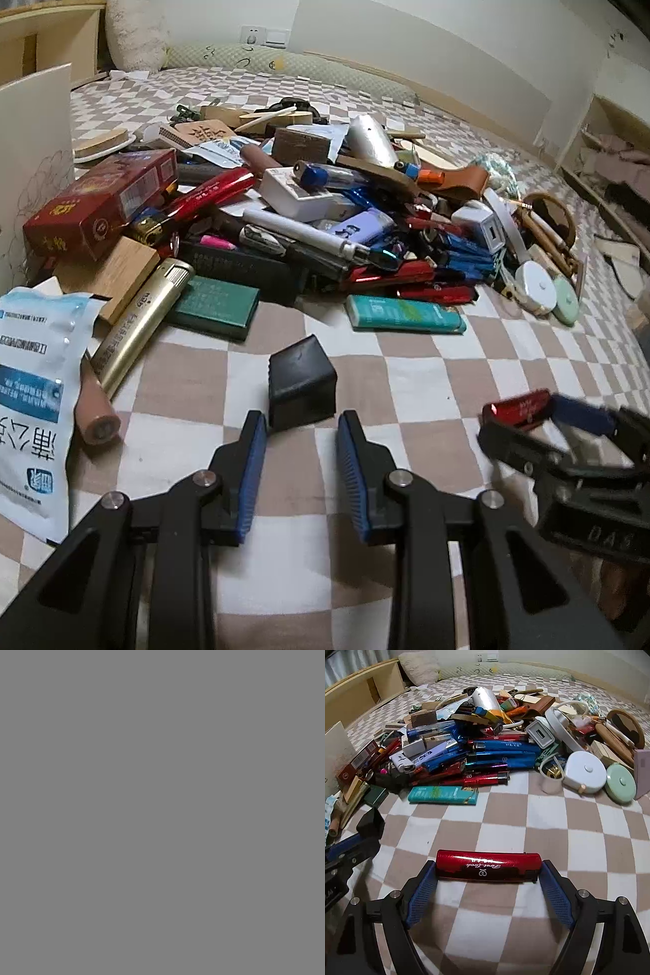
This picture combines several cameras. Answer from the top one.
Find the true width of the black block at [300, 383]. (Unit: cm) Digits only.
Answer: 2.7
